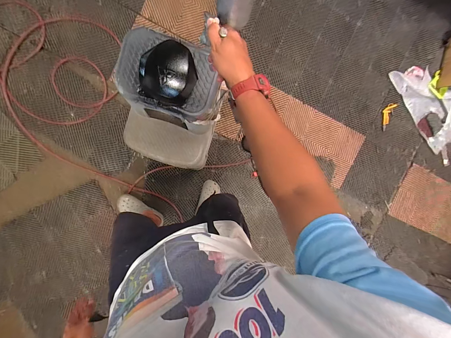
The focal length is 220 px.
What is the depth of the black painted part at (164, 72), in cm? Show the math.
Endpoints: (168, 39), (168, 105)
True size ≈ 21.1 cm
Size in the image = 105 − 39 = 66 px
Distance from the camera = focal length × true size / size in the image = 220 × 21.1 / 66 = 70.3 cm
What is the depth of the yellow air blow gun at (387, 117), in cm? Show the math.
Endpoints: (396, 103), (382, 130)
True size ≈ 20.3 cm
Size in the image = √((396 − 382)² + (130 − 103)²) = 30 px
Distance from the camera = focal length × true size / size in the image = 220 × 20.3 / 30 = 148.9 cm
